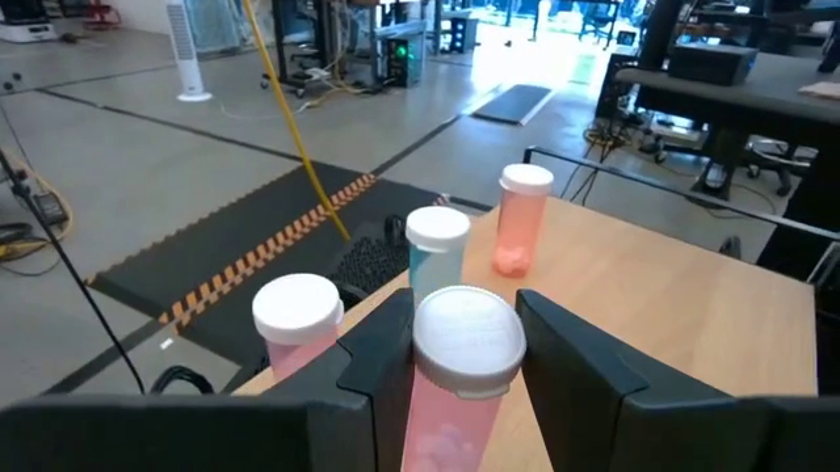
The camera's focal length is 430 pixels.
If the orange-pink bottle near column 525, row 216 marks the destination, how far should the teal bottle near column 436, row 243 travel left/right, up/down and forward/back as the camera sees it?
Answer:
5.0 centimeters to the right, then 1.4 centimeters up, then 6.1 centimeters forward
On the screen, to get to the pink white-capped bottle near column 460, row 344, which vertical direction does the teal bottle near column 436, row 243 need to take?
Answer:
Down
How does the pink white-capped bottle near column 460, row 344 compare with the orange-pink bottle near column 525, row 216 in distance from the camera? Answer closer or farther.
Answer:
Closer
width of the orange-pink bottle near column 525, row 216 less than 1.4 centimeters?
Answer:
Nope
